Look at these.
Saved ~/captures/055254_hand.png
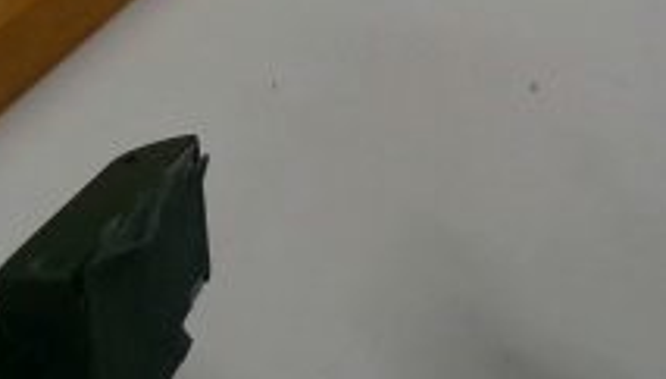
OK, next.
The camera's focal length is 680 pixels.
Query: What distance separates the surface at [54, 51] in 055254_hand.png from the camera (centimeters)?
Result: 18.0 cm
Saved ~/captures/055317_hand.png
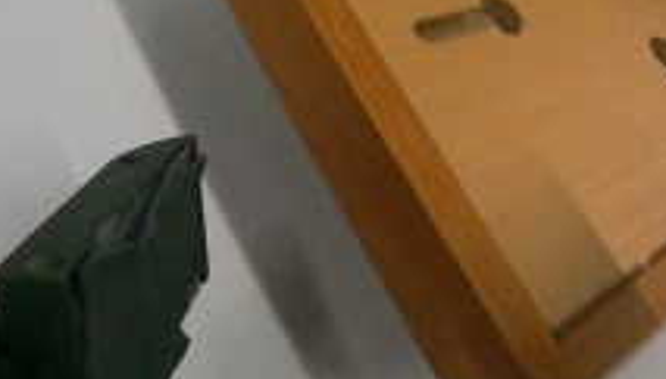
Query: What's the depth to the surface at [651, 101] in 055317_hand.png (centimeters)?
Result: 13.0 cm
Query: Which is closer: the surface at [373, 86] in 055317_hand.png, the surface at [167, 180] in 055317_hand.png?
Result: The surface at [167, 180] in 055317_hand.png
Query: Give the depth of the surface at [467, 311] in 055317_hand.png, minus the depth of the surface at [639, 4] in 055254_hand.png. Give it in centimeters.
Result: -8.1 cm
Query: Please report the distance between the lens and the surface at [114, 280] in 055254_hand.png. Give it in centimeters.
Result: 7.2 cm
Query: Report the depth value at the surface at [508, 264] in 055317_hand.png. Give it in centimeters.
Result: 10.3 cm
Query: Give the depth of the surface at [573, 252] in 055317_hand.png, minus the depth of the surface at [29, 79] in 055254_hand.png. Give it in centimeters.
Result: -6.8 cm
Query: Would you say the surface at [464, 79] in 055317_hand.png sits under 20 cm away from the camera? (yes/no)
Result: Yes
